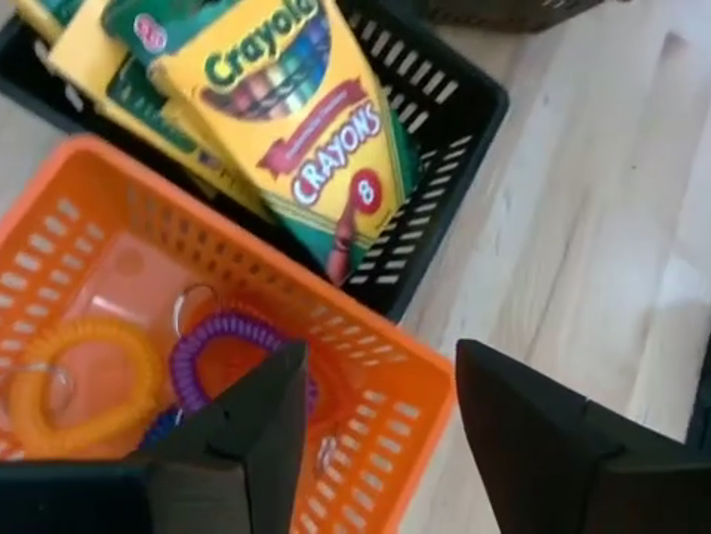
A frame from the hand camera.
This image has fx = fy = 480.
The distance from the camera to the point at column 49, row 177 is 13.7 cm.
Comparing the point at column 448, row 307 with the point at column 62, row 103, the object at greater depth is the point at column 448, row 307.
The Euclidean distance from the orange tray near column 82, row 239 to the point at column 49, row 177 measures 3.9 cm.
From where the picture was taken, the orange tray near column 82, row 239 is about 17.1 cm away.
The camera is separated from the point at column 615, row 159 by 28.4 cm.
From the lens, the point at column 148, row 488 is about 3.5 cm away.
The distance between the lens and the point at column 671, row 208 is 29.4 cm.
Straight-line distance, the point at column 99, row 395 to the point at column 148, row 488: 17.1 cm.
